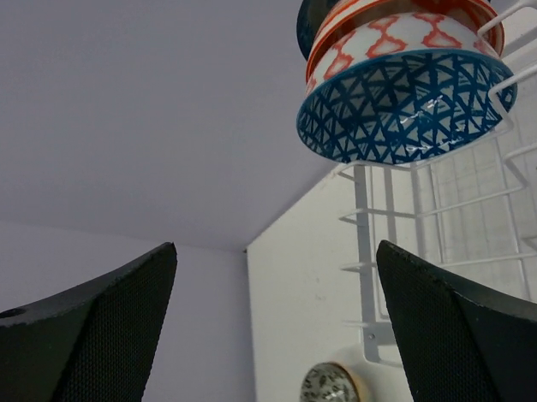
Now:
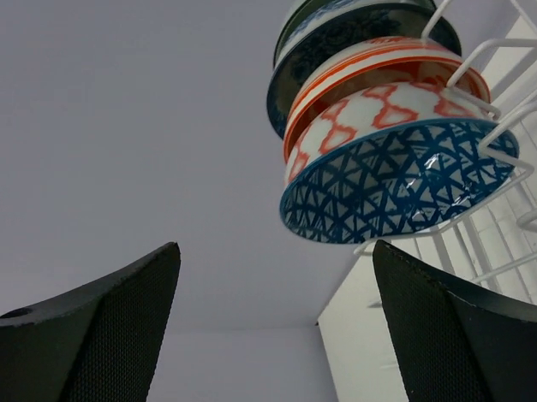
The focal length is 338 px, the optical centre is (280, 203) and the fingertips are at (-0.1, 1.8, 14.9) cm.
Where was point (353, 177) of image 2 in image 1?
[355, 102]
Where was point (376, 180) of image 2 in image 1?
[374, 111]
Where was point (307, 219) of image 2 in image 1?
[312, 127]
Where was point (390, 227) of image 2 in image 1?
[375, 155]
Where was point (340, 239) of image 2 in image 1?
[331, 154]
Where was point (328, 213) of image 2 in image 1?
[327, 128]
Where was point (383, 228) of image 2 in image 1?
[368, 155]
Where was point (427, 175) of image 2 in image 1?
[420, 117]
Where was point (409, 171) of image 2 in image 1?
[405, 109]
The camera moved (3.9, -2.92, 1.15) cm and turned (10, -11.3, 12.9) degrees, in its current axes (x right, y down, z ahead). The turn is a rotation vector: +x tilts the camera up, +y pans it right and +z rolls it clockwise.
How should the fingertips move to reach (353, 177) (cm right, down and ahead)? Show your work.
Match in image 1: (355, 102)
Lens distortion: small
Corrected for the turn = (355, 102) rotated by (-10, 11.3, -12.9) degrees = (405, 138)
Disparity in x = 405 - 353 = 52 px
Pixels from centre = 405 - 280 = 125 px
Depth = (focal length · move right - pixels from centre · move ahead) / disparity = (338 · 3.9 - 125 · 1.15) / 52 = (1318.2 - 143.75) / 52 = 1174.45 / 52 = 22.6 cm
Right of the camera = (x - centre x) · depth / focal length = (353 - 280) · 22.6 / 338 = 4.9 cm
Down from the camera = (y - centre y) · depth / focal length = (177 - 203) · 22.6 / 338 = -1.7 cm
Offset = (right, down, depth) - fingertips = (4.9, -1.7, 22.6) - (-0.1, 1.8, 14.9) = (5.0, -3.5, 7.7) cm
Between the fingers? no
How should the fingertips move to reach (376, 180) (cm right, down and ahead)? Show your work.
Match in image 1: (374, 111)
Lens distortion: small
Corrected for the turn = (374, 111) rotated by (-10, 11.3, -12.9) degrees = (427, 141)
Disparity in x = 427 - 376 = 51 px
Pixels from centre = 427 - 280 = 147 px
Depth = (focal length · move right - pixels from centre · move ahead) / disparity = (338 · 3.9 - 147 · 1.15) / 51 = (1318.2 - 169.05) / 51 = 1149.15 / 51 = 22.5 cm
Right of the camera = (x - centre x) · depth / focal length = (376 - 280) · 22.5 / 338 = 6.4 cm
Down from the camera = (y - centre y) · depth / focal length = (180 - 203) · 22.5 / 338 = -1.5 cm
Offset = (right, down, depth) - fingertips = (6.4, -1.5, 22.5) - (-0.1, 1.8, 14.9) = (6.5, -3.3, 7.6) cm
Between the fingers? no
